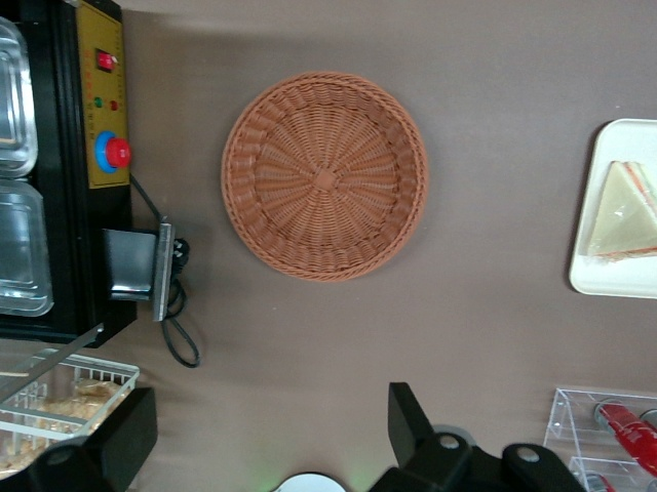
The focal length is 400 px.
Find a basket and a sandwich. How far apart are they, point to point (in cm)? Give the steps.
Basket: pixel (324, 173), depth ≈ 60.1 cm
Sandwich: pixel (623, 233), depth ≈ 58.7 cm
Difference across the image ≈ 45.3 cm
Depth difference = 60.1 - 58.7 = 1.4 cm
Total distance = sqrt(difference across the image^2 + depth difference^2) = sqrt(45.3^2 + 1.4^2) = 45.3 cm
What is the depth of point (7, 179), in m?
0.530
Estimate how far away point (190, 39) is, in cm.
58.4
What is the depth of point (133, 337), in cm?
70.5
